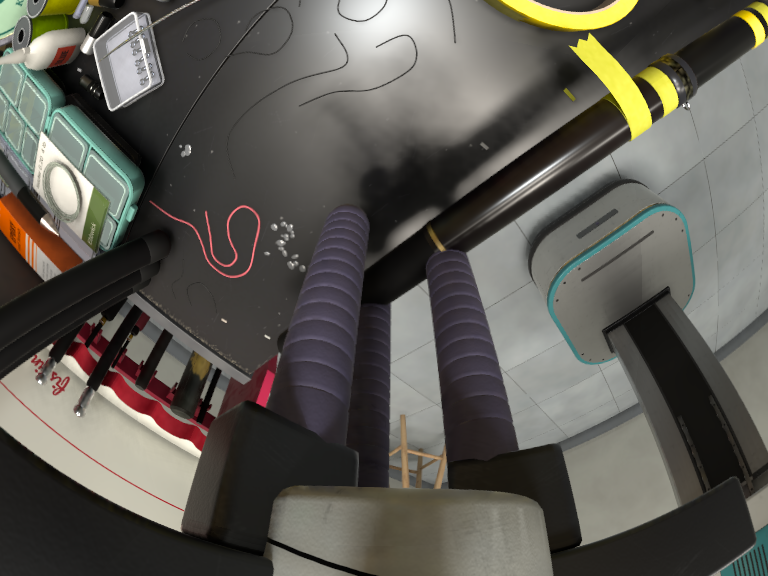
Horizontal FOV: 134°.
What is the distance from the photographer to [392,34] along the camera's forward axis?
0.350 feet

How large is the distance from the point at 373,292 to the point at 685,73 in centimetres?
15.4

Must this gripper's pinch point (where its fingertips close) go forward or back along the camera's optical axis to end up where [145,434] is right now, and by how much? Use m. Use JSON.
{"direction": "forward", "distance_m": 0.189}

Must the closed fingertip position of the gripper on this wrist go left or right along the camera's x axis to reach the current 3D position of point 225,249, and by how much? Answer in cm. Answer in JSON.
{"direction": "left", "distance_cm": 9.4}

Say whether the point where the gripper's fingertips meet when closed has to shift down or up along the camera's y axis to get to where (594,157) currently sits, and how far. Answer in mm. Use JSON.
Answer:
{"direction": "up", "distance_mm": 30}

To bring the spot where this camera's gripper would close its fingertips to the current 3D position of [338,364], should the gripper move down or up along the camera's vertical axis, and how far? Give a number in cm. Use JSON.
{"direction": "down", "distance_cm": 3.1}

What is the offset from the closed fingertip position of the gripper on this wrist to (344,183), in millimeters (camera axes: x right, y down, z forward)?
(-21, -34, 9)

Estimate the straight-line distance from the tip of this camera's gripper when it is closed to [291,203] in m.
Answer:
0.057

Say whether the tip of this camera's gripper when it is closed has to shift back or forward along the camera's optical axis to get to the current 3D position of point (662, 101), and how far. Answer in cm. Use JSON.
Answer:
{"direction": "back", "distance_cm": 6.8}

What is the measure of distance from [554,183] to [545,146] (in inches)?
0.52

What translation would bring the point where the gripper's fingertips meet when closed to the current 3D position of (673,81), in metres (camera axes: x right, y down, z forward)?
(0.101, -0.058, -0.073)

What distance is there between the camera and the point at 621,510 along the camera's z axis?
3.972 ft

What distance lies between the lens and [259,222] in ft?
0.532

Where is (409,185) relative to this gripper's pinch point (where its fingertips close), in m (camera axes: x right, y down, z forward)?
(0.010, -0.032, 0.008)

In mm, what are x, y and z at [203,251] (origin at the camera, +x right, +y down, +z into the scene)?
(-108, -22, 176)

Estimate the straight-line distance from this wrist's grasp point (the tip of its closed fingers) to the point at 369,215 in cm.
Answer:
2.9

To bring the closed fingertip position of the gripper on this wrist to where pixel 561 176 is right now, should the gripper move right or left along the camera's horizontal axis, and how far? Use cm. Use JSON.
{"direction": "right", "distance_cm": 5.9}

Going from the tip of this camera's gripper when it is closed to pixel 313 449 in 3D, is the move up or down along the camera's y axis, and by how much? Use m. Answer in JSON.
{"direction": "down", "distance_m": 0.042}

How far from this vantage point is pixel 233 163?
0.471 ft
